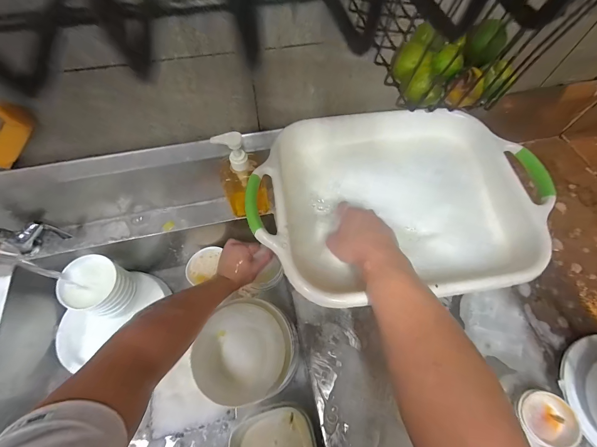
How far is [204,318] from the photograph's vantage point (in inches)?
17.75

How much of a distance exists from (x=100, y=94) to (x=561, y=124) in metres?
0.997

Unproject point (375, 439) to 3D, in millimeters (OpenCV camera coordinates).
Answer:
(123, 346, 434)

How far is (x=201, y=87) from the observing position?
0.419 m

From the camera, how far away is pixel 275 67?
41.7 cm

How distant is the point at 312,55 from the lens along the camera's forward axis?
1.350 feet

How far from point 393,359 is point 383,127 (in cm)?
40.8

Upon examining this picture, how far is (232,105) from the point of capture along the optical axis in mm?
457

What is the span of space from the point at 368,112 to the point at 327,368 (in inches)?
18.94

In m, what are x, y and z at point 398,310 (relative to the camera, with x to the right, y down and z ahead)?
(0.111, 0.097, 0.301)

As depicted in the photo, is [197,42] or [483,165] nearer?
[197,42]

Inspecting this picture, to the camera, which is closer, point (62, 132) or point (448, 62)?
point (448, 62)

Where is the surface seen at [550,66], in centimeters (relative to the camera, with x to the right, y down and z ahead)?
(50.4, -31.5, 54.3)

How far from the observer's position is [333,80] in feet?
1.486

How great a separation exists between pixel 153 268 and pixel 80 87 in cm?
48.2

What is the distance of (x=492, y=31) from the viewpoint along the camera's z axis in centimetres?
17.4

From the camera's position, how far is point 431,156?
51.9cm

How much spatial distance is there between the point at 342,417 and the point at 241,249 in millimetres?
359

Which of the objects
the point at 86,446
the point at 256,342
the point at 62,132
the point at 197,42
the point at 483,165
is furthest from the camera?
the point at 256,342

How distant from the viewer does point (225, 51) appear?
1.232ft

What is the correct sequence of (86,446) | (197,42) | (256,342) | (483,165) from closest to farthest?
(86,446), (197,42), (483,165), (256,342)

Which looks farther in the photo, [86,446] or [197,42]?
[197,42]

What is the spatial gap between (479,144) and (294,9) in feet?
1.264
